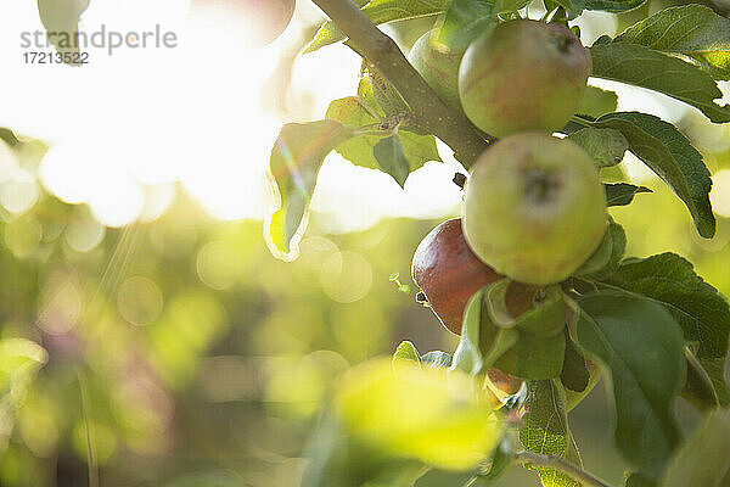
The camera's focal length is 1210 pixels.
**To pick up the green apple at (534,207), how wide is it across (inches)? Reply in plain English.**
I'd estimate 2.6in.

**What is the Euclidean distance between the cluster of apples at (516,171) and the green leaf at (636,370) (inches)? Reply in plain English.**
~4.1in

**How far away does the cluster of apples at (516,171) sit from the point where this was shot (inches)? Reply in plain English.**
20.8in.

